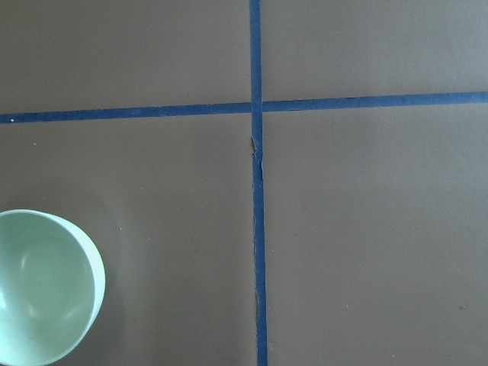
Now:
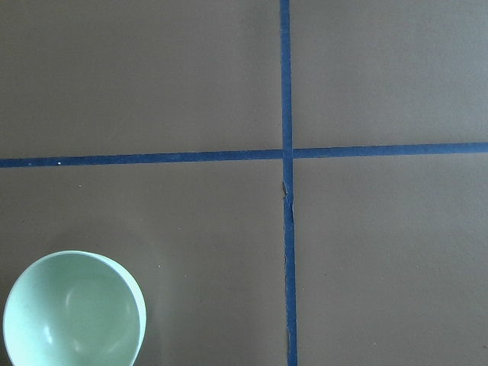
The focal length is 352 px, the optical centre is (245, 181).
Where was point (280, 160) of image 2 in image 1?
[249, 114]
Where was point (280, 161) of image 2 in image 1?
[248, 115]
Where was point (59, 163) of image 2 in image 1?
[12, 120]
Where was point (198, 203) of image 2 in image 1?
[161, 161]
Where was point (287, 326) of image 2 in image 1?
[256, 289]
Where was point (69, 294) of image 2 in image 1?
[25, 258]
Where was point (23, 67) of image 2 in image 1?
out of view
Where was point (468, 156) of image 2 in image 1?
[449, 108]
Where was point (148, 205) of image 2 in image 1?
[108, 164]
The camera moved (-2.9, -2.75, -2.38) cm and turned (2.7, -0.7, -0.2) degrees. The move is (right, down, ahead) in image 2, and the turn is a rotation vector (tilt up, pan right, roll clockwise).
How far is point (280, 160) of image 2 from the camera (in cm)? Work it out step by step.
In image 1: (249, 114)
Lens distortion: small
Without the rotation = (249, 114) rotated by (-2.7, 0.7, 0.2) degrees = (253, 131)
Shift in y = 131 - 160 = -29 px
Pixels from centre = 131 - 181 = -50 px
Depth = (focal length × move down - pixels from centre × move ahead) / shift = (352 × (-2.75) - (-50) × (-2.38)) / (-29) = (-968 - 119) / (-29) = -1087 / (-29) = 37.5 cm
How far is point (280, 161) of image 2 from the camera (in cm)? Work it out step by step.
In image 1: (248, 115)
Lens distortion: small
Without the rotation = (248, 115) rotated by (-2.7, 0.7, 0.2) degrees = (252, 132)
Shift in y = 132 - 161 = -29 px
Pixels from centre = 132 - 181 = -49 px
Depth = (focal length × move down - pixels from centre × move ahead) / shift = (352 × (-2.75) - (-49) × (-2.38)) / (-29) = (-968 - 116.62) / (-29) = -1084.62 / (-29) = 37.4 cm
